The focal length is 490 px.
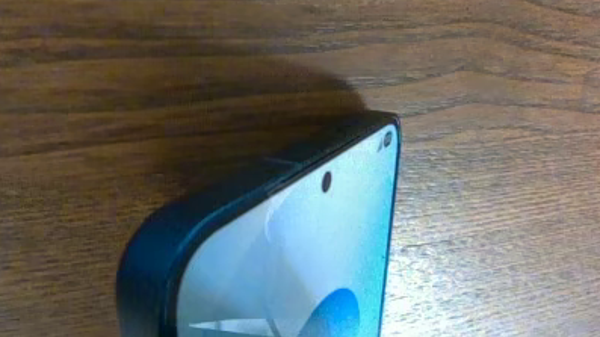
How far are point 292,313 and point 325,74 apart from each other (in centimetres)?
5.1

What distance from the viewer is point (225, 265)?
6.2cm

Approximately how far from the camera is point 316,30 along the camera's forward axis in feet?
0.33

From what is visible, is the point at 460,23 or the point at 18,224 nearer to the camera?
the point at 18,224

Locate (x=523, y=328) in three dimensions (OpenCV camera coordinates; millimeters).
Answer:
(75, 54, 168)

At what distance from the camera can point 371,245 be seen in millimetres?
102

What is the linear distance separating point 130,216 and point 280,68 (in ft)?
0.14

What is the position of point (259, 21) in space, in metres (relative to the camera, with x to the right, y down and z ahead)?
(-0.008, -0.028, 0.096)

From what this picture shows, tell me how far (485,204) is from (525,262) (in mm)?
31

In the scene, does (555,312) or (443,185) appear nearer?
(443,185)

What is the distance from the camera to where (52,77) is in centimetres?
8.1

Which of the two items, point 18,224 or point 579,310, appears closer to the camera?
point 18,224

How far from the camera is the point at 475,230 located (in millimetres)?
142

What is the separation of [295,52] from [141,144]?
0.04m

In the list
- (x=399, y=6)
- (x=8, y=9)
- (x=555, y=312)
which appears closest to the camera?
(x=8, y=9)

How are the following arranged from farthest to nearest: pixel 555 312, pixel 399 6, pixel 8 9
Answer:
pixel 555 312 → pixel 399 6 → pixel 8 9

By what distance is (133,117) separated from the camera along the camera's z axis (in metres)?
0.09

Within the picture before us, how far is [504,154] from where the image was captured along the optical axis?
13.8 cm

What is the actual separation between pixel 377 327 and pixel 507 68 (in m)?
0.07

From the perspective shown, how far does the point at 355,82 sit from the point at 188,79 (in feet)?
0.12

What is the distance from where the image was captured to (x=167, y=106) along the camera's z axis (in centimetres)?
9.2

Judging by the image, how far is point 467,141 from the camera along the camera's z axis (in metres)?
0.13

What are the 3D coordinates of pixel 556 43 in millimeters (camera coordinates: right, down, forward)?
(66, -32, 134)
